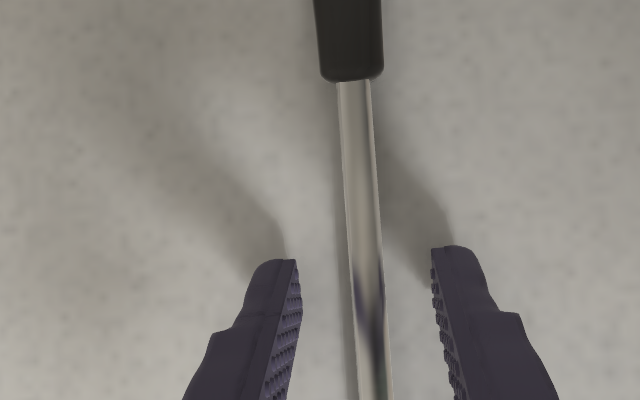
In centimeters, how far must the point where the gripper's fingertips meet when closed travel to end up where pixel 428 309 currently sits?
2.0

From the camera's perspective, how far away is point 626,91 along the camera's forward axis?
0.169m

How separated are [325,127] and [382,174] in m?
0.021

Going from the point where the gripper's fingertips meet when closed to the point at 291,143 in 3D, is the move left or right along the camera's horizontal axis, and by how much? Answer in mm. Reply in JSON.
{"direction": "left", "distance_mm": 21}

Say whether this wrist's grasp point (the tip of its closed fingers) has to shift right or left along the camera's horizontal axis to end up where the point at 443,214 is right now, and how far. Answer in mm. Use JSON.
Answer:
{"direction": "right", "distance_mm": 22}

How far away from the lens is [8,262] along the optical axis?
185 mm

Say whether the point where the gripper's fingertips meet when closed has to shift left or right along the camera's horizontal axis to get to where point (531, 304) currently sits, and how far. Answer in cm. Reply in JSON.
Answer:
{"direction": "right", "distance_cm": 4.6}

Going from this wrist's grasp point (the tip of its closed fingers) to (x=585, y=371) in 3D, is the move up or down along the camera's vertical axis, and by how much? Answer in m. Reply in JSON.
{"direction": "down", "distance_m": 0.024}

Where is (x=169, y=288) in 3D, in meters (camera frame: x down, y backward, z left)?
(0.026, -0.179, 0.044)

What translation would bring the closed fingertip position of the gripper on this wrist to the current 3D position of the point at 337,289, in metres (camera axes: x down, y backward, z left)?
(0.003, -0.007, 0.007)

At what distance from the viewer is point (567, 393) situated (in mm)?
166

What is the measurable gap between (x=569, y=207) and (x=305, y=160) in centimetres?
7.4

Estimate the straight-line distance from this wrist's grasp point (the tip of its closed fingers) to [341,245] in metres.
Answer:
0.013

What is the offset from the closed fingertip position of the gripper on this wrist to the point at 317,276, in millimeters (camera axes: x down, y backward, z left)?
(0, -8, 13)

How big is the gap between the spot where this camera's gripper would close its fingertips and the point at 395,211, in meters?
0.022

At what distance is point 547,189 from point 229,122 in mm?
92

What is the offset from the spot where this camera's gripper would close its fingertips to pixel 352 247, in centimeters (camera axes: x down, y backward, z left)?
(-0.9, 0.3, 0.4)

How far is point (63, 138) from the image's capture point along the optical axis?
0.185 meters

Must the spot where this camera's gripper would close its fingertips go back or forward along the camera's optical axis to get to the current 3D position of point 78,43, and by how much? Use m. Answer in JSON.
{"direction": "forward", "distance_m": 0.020}

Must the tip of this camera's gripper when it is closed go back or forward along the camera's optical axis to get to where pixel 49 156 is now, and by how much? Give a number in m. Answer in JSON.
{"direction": "forward", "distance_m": 0.019}
